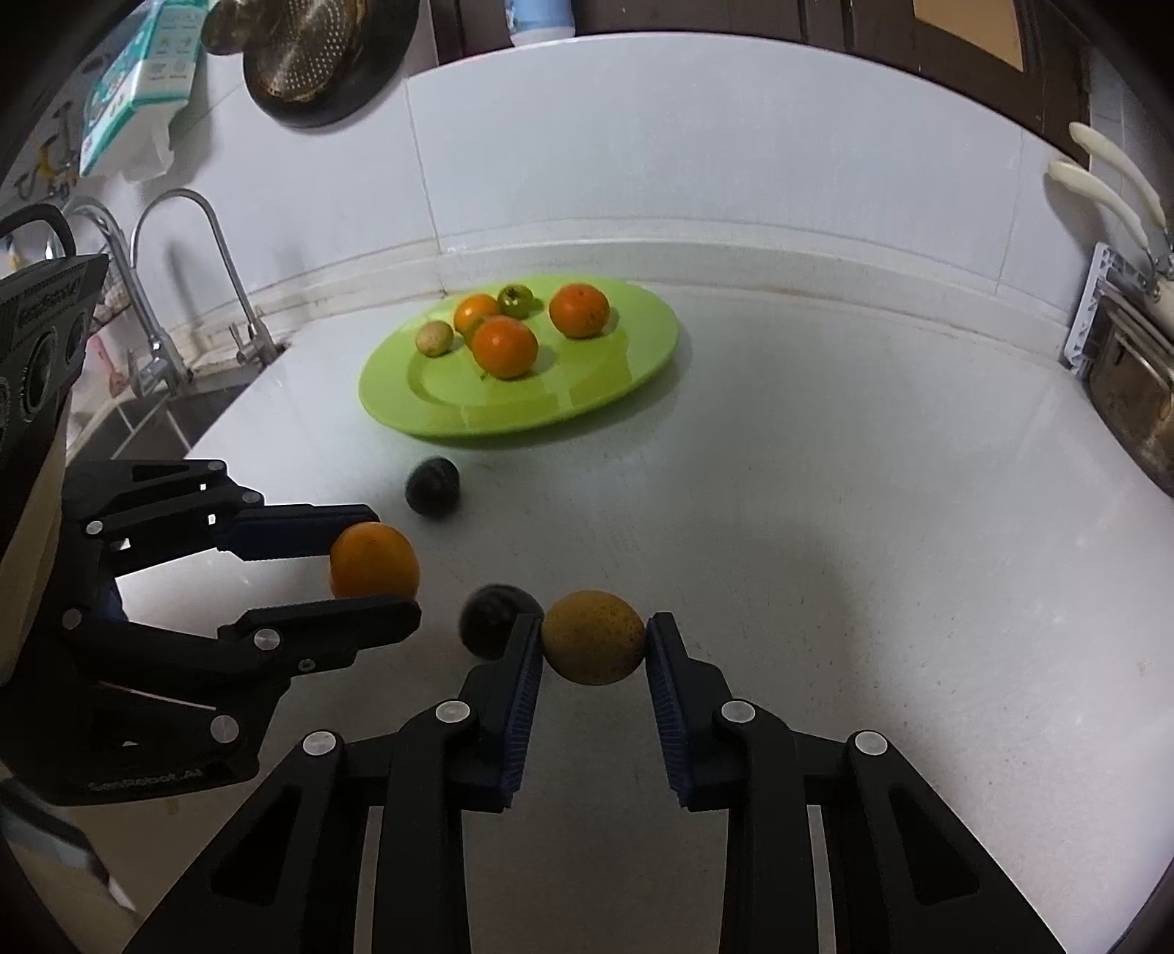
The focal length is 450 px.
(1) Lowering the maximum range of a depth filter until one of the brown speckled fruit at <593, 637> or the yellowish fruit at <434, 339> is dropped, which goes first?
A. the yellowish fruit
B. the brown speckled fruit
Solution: A
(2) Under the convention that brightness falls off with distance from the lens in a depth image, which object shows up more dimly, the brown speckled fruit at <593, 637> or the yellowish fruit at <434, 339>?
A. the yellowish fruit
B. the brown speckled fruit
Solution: A
